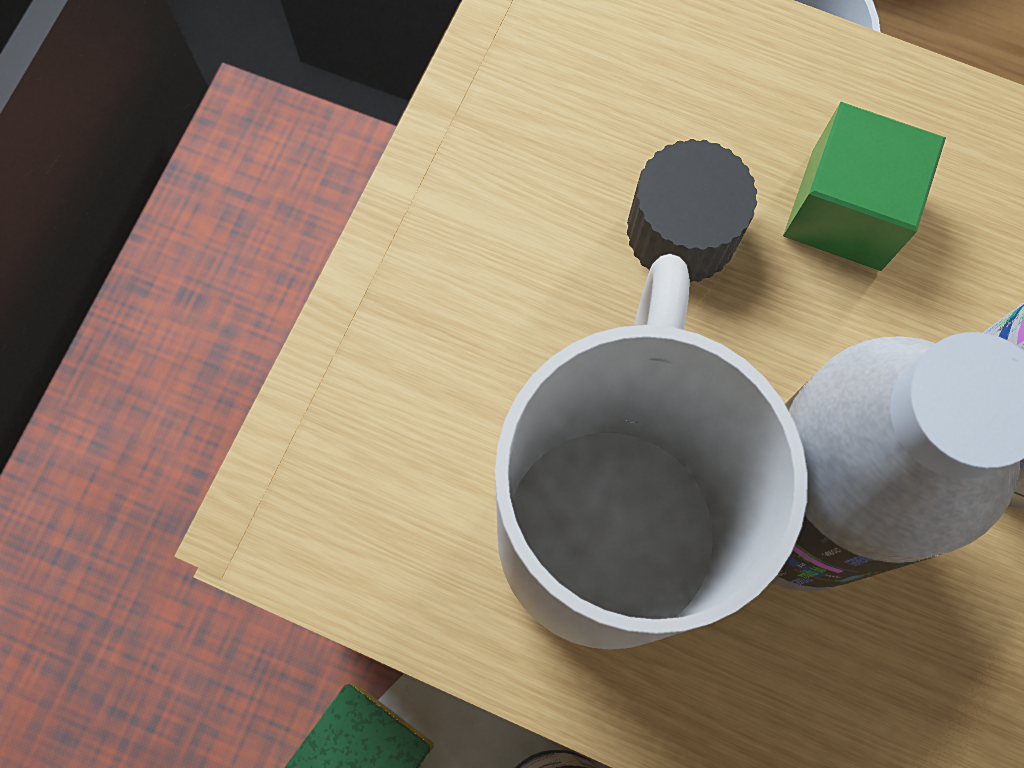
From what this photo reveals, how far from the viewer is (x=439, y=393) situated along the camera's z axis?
378mm

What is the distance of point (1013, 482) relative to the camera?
0.265m

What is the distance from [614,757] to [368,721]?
342 millimetres

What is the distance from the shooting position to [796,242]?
0.395 meters

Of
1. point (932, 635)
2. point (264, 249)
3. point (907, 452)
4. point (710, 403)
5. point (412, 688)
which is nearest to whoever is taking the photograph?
point (907, 452)

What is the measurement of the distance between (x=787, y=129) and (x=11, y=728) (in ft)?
1.973

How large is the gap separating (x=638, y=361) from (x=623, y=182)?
131 millimetres

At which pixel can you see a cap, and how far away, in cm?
(692,207), 36.4 cm

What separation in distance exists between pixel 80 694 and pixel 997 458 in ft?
2.075

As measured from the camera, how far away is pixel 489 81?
412 mm

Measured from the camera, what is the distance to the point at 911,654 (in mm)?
355

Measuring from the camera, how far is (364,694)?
0.666 metres

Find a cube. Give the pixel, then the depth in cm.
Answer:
(864, 187), 36.0 cm

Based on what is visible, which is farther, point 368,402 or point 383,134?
point 383,134

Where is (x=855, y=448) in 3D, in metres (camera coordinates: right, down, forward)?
(0.081, 0.015, 0.255)

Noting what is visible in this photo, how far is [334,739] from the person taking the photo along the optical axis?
651 millimetres

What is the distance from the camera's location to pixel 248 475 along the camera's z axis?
369 millimetres

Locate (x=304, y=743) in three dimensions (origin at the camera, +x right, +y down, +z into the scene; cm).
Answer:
(-12.5, 21.7, 65.0)

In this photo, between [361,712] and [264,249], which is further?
[264,249]
